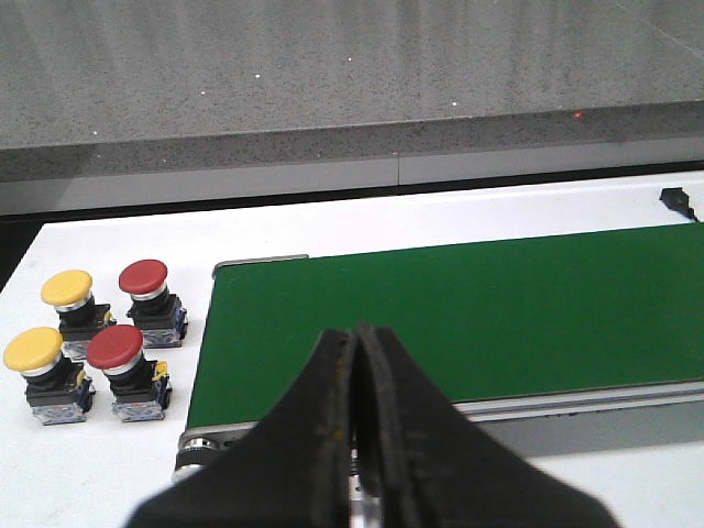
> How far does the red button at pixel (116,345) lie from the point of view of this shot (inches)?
Approx. 14.7 in
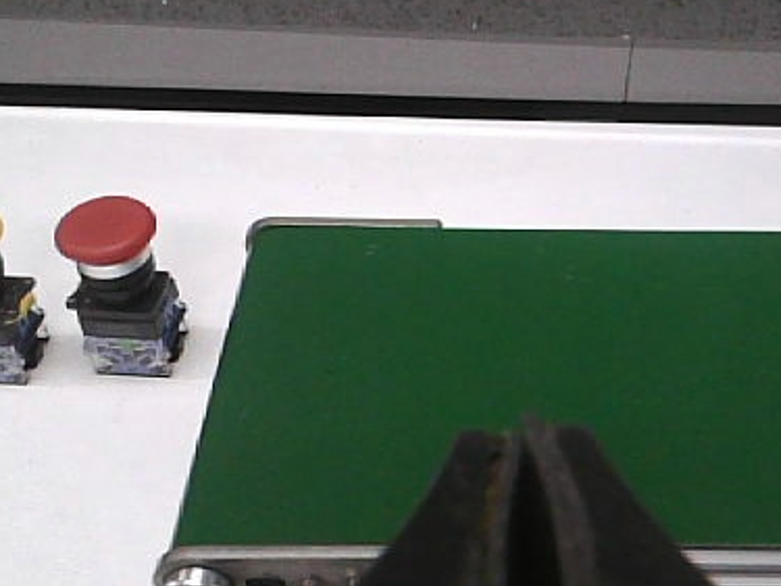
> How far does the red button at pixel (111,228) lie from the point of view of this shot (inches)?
Approx. 16.0 in
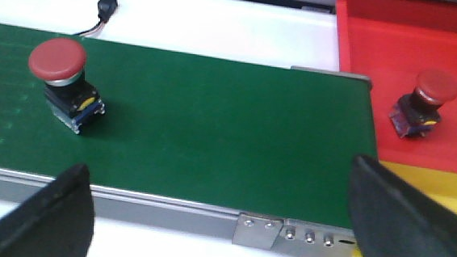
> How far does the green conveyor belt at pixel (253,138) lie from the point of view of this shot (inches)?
Approx. 13.2 in
